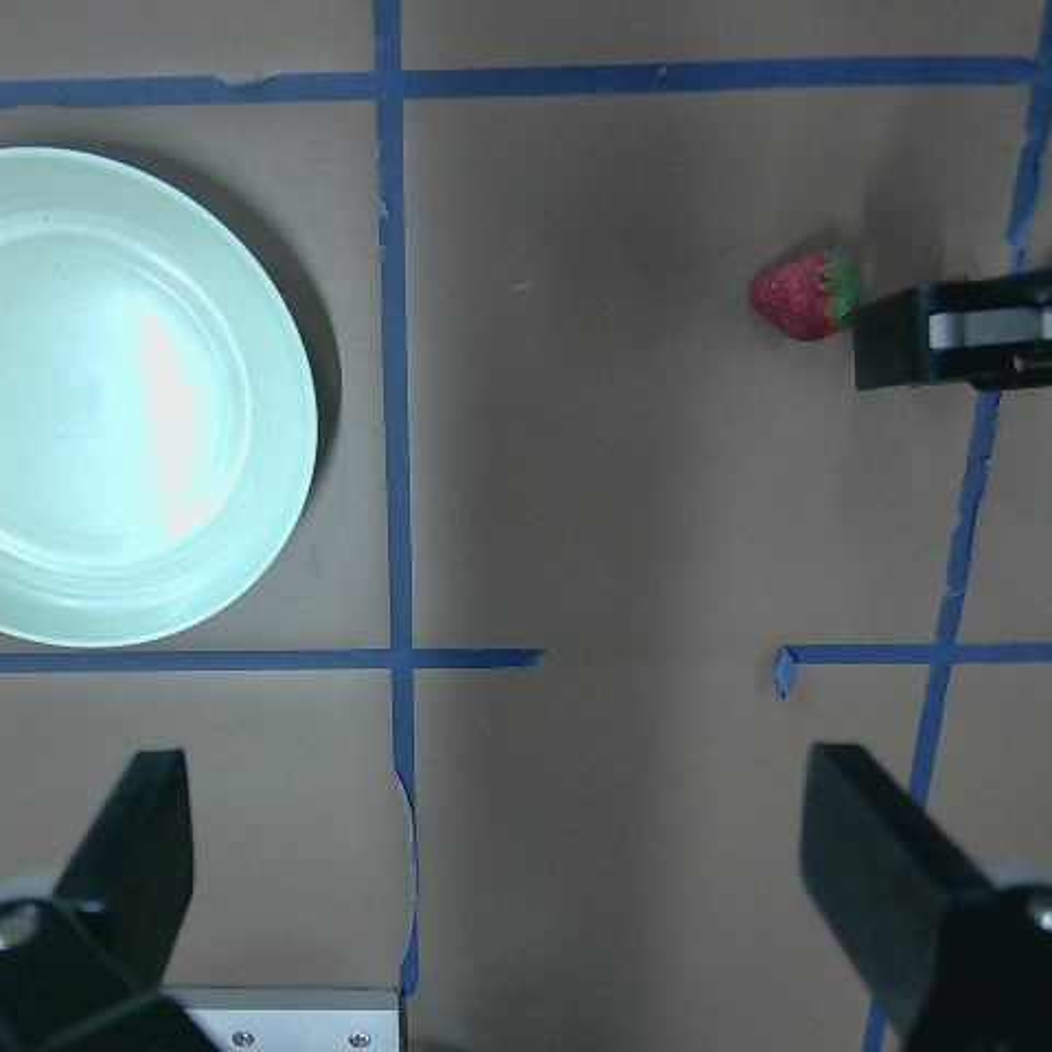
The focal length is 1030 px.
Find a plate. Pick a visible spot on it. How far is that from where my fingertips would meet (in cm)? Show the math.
Where the fingertips would meet: pixel (494, 770), depth ≈ 15.9 cm
Plate: pixel (64, 395), depth ≈ 41.5 cm
Ahead = object depth - fingertip depth = 41.5 - 15.9 = 25.6 cm
Right of the fingertips ≈ -15.6 cm
Down from the fingertips ≈ -9.0 cm
Straight-line distance = √(ahead² + right² + down²) = √(25.6² + (-15.6)² + (-9.0)²) = 31.3 cm
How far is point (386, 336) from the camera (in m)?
0.41
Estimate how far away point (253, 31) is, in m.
0.37
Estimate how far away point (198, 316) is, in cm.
40.0
